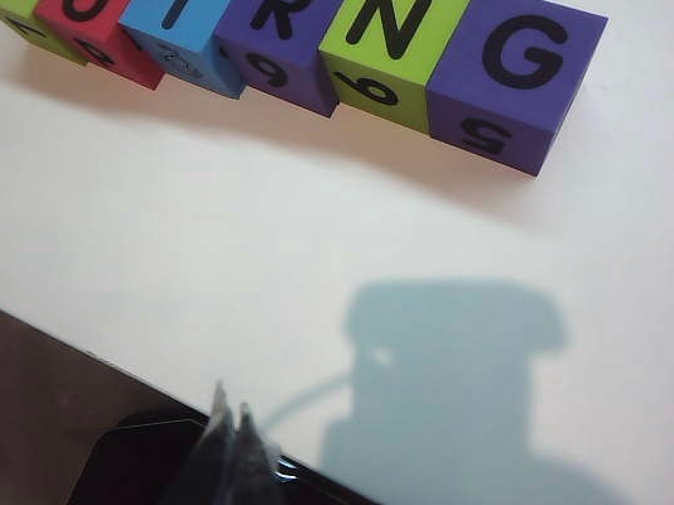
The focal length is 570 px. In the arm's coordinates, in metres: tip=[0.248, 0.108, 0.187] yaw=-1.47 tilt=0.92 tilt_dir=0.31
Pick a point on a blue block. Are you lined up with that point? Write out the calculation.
Blue block: at (172, 15)
Going straight down, the gripper lands at: (370, 414)
Error right in the picture ≈ -0.079 m
Error up in the picture ≈ 0.173 m
Picture right, in the arm's axes = (cos(yaw), sin(yaw)) = (cos(-1.47), sin(-1.47)) = (0.101, -0.995)
Picture up, in the arm's axes = (-sin(yaw), cos(yaw)) = (0.995, 0.101)
Move = error right * picture right + error up * picture up = -0.079 * (0.101, -0.995) + 0.173 * (0.995, 0.101) = (0.164, 0.096) m
Target = tip + move = (0.248, 0.108) + (0.164, 0.096) = (0.412, 0.204) m
Distance to move = sqrt(0.164^2 + 0.096^2) = 0.190 m
Lined up (within 0.02 m)? 0.190 >= 0.02, so no
